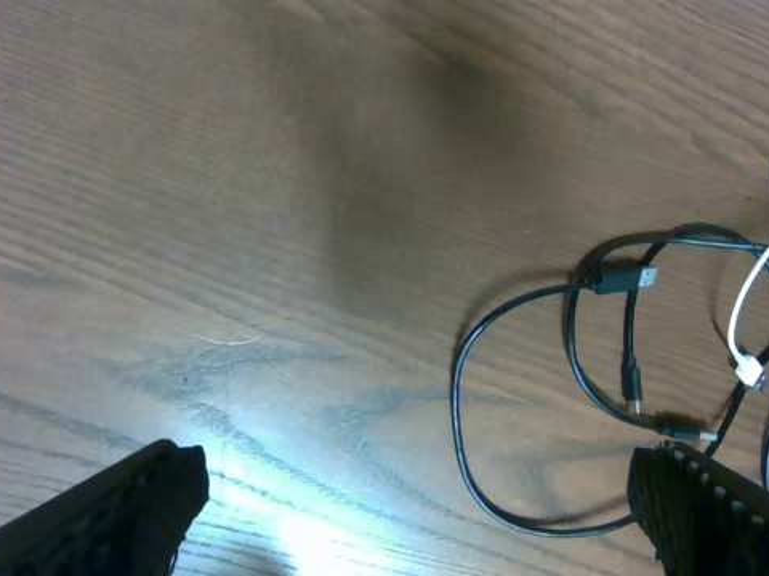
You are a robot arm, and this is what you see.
Viewing this photo on a small screen that starts at the top and scrolls down, which of the white plug near 752,376 or the black USB plug near 628,280 comes into view last?
Options: the white plug | the black USB plug
Answer: the white plug
After rotating the image a quarter turn to the right, would the black USB plug near 628,280 sit above or below the white plug near 752,376?
Options: above | below
Answer: above
Counting objects from the left edge of the photo, would the black USB plug near 628,280 be counted before the white plug near 752,376?
Options: yes | no
Answer: yes
